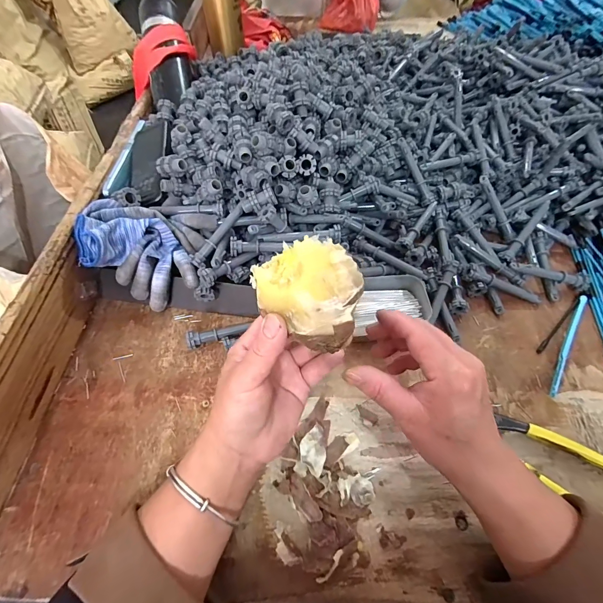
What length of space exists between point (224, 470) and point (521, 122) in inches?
23.04

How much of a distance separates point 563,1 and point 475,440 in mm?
1187

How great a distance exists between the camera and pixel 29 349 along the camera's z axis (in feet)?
0.97

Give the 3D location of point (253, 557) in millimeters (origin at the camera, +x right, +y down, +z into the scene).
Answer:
(-38, 204, 261)

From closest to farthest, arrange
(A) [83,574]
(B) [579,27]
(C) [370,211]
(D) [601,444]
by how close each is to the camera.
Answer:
(A) [83,574], (D) [601,444], (C) [370,211], (B) [579,27]

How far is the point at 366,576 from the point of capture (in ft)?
0.84

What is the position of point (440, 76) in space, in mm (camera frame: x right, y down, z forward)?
(240, -388, 564)

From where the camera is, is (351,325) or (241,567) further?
(241,567)

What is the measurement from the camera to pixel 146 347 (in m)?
0.36

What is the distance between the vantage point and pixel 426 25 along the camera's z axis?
898 mm

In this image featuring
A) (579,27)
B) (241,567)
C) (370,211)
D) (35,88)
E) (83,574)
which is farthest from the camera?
(35,88)

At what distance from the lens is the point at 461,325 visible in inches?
14.72

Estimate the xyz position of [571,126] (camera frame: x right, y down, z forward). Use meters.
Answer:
(0.403, -0.260, 0.489)

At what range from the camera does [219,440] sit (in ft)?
0.74

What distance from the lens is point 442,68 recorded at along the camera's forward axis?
22.11 inches

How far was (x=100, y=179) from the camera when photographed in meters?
0.40

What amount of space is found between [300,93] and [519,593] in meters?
0.51

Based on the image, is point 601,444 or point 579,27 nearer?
point 601,444

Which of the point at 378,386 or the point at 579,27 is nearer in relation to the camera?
the point at 378,386

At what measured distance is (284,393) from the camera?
258 mm

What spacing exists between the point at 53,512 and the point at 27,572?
0.130 feet

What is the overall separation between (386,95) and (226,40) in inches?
12.85

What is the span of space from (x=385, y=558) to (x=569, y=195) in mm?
502
